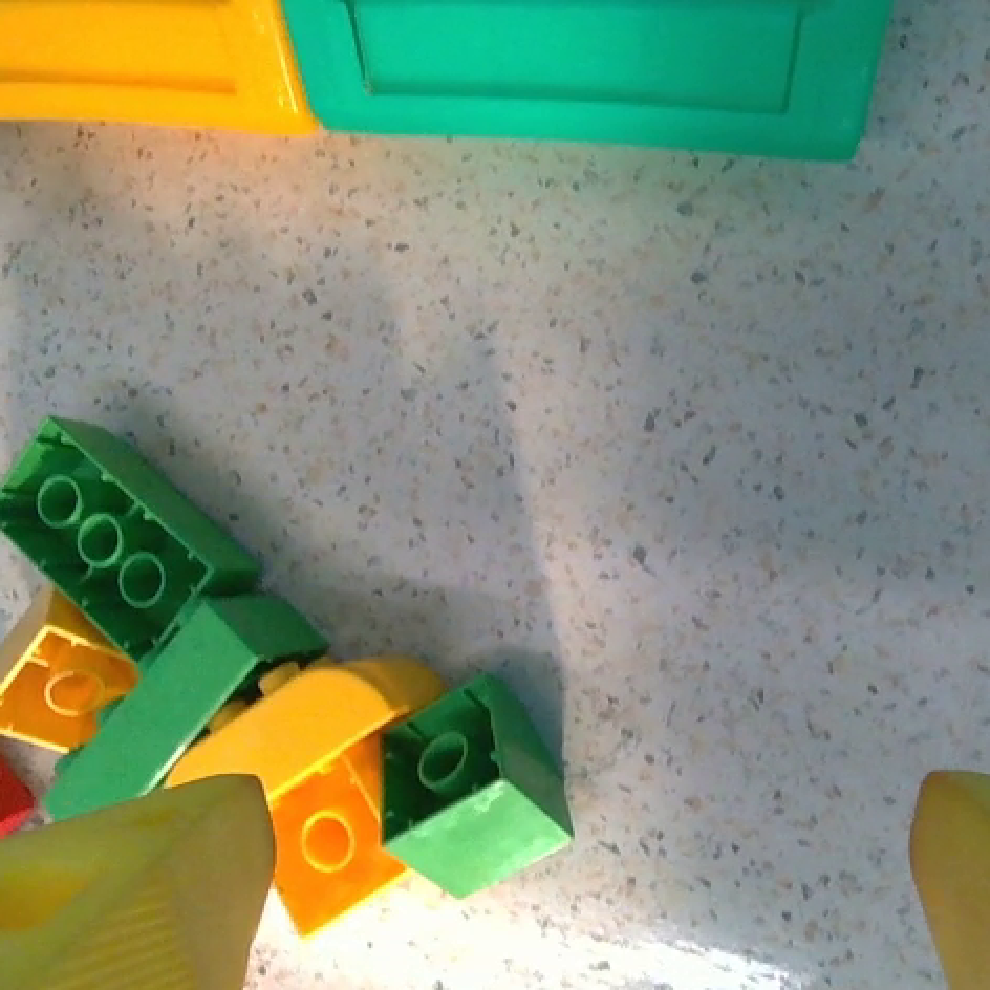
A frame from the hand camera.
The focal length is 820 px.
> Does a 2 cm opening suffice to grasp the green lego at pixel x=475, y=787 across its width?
No.
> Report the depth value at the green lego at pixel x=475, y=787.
16.8 cm.
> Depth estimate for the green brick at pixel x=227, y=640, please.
18.0 cm.
